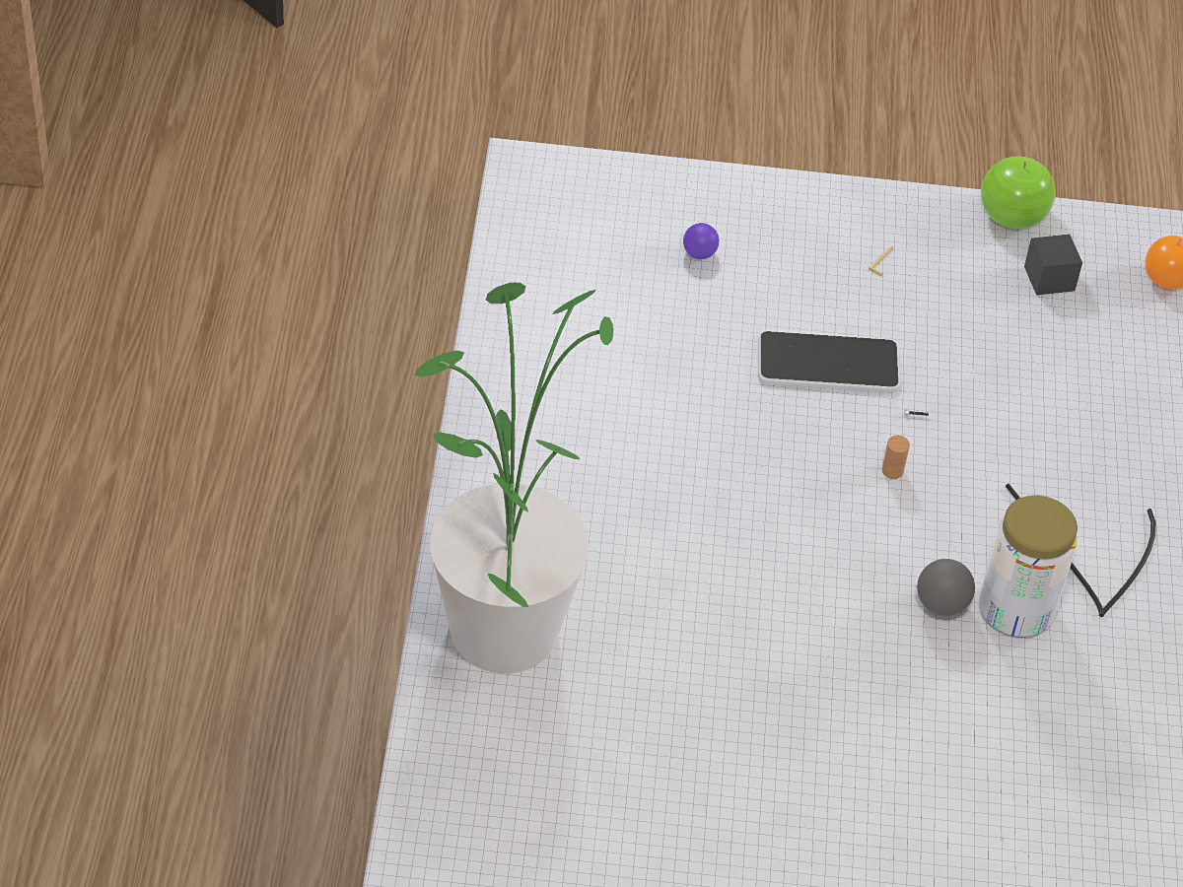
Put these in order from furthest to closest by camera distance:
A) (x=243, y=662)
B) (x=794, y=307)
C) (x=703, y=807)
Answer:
(x=243, y=662)
(x=794, y=307)
(x=703, y=807)

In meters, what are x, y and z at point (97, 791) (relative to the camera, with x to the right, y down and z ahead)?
(-0.597, 0.421, 3.321)

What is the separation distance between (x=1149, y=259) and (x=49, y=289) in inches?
63.76

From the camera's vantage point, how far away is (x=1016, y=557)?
8.564 feet

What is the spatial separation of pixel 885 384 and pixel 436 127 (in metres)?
1.41

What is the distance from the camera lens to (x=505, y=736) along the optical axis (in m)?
2.58

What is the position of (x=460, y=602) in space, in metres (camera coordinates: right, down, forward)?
(-0.121, 0.147, 2.540)

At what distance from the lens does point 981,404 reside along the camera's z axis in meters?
2.90

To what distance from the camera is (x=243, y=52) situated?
13.832 feet

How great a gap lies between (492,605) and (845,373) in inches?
22.57

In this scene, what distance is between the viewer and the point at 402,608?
3.53 m

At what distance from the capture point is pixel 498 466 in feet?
8.08

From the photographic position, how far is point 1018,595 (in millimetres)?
2644

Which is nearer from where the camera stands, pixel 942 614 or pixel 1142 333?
pixel 942 614

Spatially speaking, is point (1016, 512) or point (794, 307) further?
point (794, 307)

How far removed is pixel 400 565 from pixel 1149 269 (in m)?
1.09

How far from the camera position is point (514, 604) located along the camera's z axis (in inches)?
99.09

